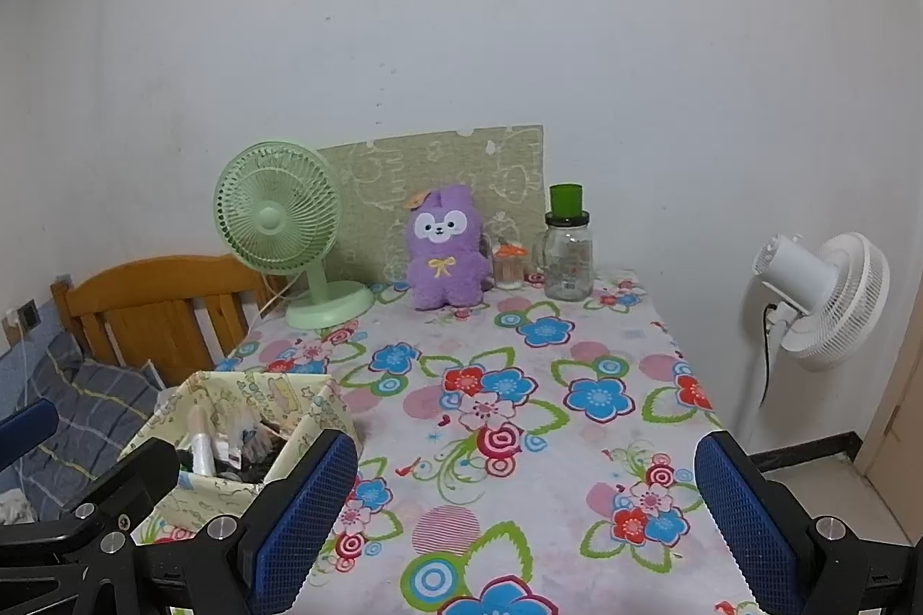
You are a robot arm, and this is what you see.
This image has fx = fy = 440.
Seen from the camera, of the green fan at [276, 196] and the purple plush toy the further one is the purple plush toy.
The purple plush toy has a width of 5 in.
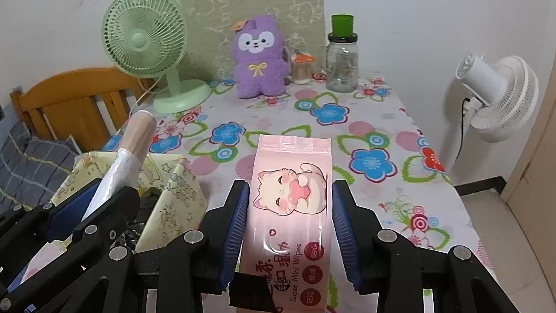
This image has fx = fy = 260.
Seen from the camera, of the green lid and the pink packet the further one is the green lid.
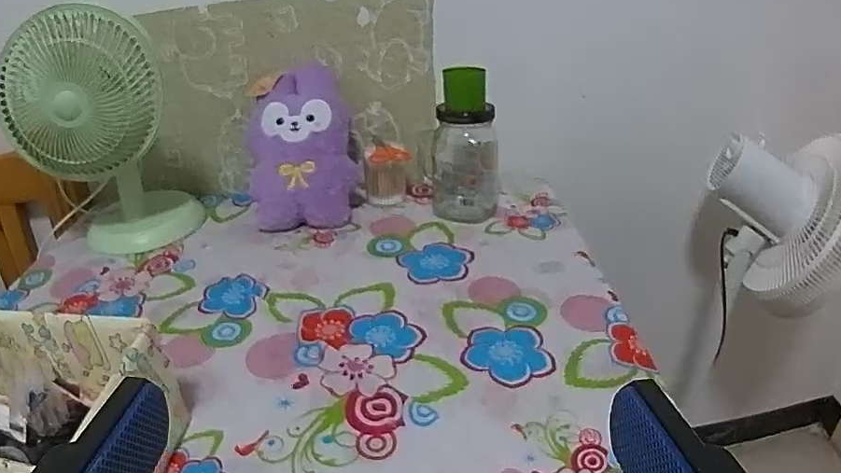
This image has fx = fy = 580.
Seen from the camera, of the white fan at [809, 206] and the green fan at [77, 89] the further one is the white fan.
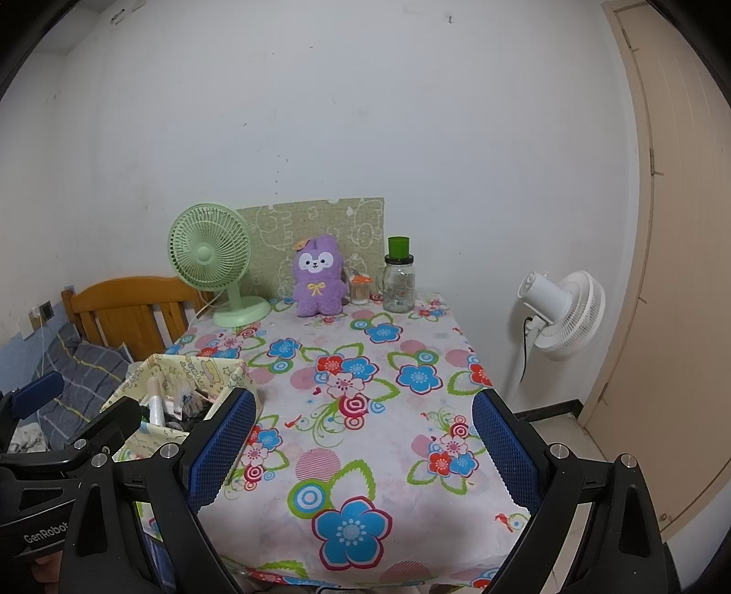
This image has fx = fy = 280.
Seen from the camera, of the green fan and the purple plush toy the further one is the purple plush toy.
